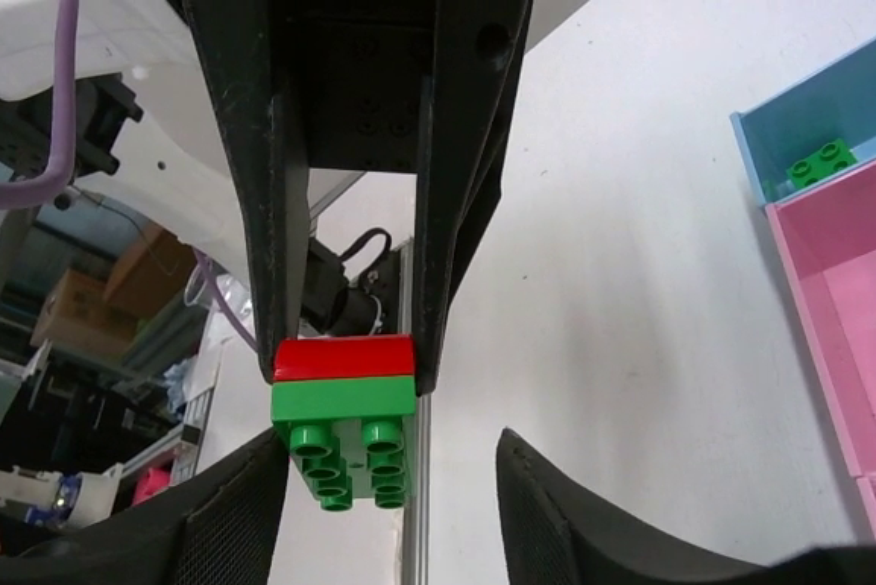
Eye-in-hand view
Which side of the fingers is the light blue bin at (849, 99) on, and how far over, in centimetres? right by 25.0 cm
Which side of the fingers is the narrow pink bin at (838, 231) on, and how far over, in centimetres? right by 23.5 cm
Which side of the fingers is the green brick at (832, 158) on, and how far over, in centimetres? right by 25.1 cm
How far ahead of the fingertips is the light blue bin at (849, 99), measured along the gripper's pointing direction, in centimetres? 25.1 cm
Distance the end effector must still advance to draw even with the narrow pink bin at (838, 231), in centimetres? 18.2 cm
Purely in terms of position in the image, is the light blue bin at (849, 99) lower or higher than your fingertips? higher
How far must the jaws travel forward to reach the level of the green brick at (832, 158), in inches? 9.4 in
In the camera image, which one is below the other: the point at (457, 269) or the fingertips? the fingertips
